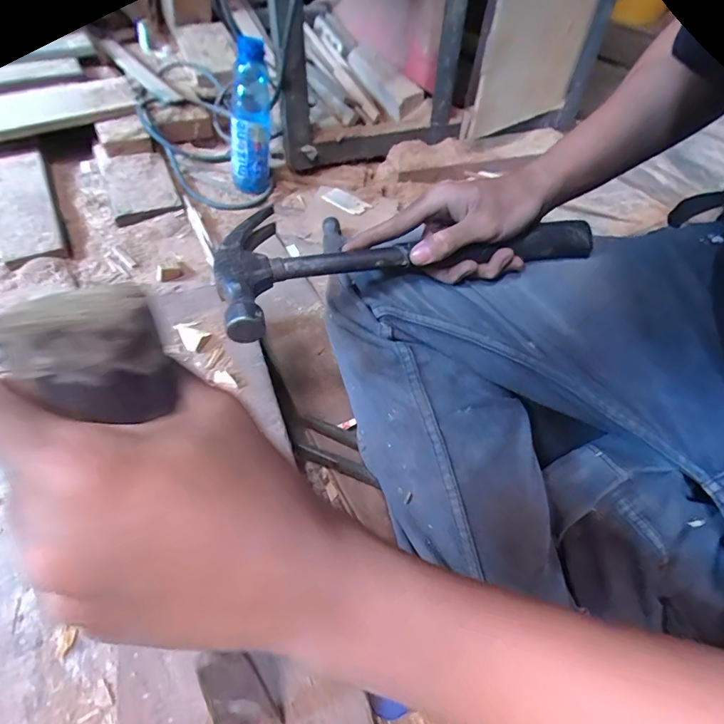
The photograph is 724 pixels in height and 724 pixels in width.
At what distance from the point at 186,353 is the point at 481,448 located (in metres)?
0.29

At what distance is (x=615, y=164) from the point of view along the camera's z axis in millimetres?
365

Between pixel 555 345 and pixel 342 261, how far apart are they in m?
0.19

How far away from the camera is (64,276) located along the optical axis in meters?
0.59

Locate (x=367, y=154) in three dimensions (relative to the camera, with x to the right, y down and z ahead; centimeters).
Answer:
(1.0, -37.1, 76.1)

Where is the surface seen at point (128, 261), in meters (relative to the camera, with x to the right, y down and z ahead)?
(-0.330, -0.141, 0.601)

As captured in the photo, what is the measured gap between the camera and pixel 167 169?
0.72m

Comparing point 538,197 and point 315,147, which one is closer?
point 538,197

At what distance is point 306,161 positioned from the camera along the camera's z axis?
72.2 cm

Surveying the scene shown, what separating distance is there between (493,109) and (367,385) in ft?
2.01

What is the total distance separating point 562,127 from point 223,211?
731mm

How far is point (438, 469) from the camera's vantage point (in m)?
0.33

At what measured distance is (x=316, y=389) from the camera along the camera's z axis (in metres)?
0.50

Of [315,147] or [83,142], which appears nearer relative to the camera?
[315,147]

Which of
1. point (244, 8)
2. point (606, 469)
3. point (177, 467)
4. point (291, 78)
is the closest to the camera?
point (177, 467)

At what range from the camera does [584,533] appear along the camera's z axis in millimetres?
385

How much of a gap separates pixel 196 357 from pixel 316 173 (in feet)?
1.54

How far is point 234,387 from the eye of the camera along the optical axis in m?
0.40

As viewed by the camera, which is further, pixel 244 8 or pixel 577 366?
pixel 244 8

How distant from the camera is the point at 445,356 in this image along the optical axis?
1.178 ft

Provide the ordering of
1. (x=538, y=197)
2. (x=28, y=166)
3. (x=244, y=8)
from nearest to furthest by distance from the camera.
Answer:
(x=538, y=197) → (x=28, y=166) → (x=244, y=8)

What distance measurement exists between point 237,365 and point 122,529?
0.31m

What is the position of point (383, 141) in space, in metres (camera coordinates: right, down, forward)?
(0.038, -0.397, 0.766)
